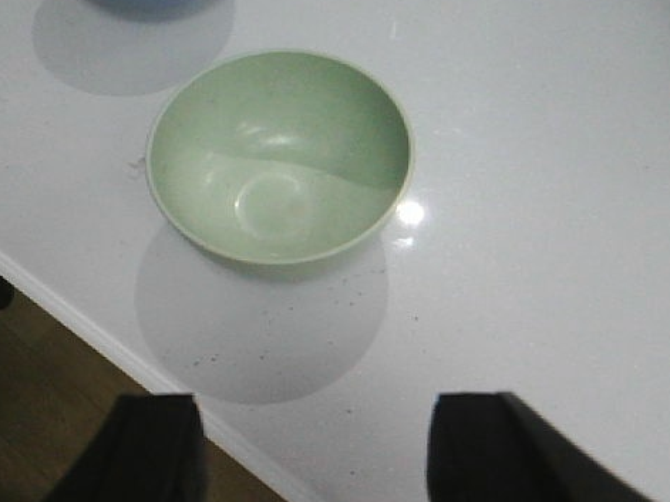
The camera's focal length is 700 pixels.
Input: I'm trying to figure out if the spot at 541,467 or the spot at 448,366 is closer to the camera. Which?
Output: The spot at 541,467.
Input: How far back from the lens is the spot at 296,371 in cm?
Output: 35.3 cm.
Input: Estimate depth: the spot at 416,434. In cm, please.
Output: 33.9 cm.
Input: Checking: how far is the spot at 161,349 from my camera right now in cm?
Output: 35.7 cm.
